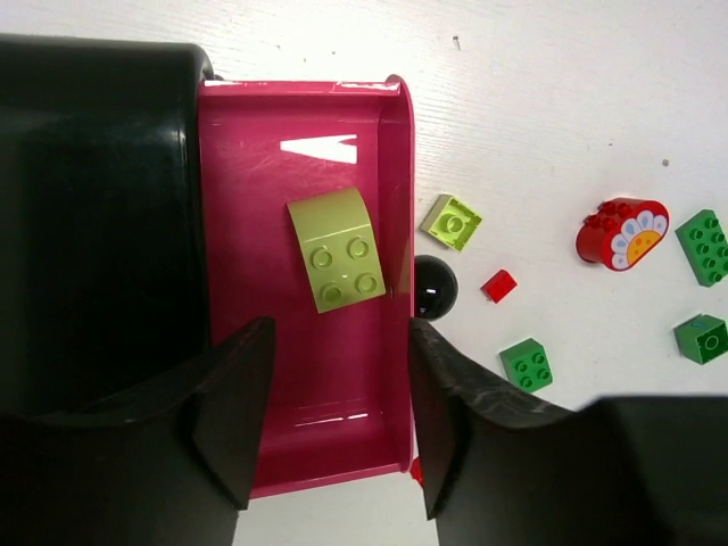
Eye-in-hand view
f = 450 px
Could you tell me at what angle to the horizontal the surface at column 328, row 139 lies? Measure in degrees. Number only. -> 4
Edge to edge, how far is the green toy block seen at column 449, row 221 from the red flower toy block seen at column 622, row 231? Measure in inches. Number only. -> 3.6
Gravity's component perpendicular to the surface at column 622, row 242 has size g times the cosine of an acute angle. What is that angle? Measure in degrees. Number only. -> 1
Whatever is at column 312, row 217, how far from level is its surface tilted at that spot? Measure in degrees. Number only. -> 41
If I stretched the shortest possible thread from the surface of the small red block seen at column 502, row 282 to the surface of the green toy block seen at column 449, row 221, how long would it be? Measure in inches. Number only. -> 1.6
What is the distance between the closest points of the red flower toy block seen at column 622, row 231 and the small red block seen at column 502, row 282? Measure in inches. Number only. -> 2.4
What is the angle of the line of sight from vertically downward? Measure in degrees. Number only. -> 17
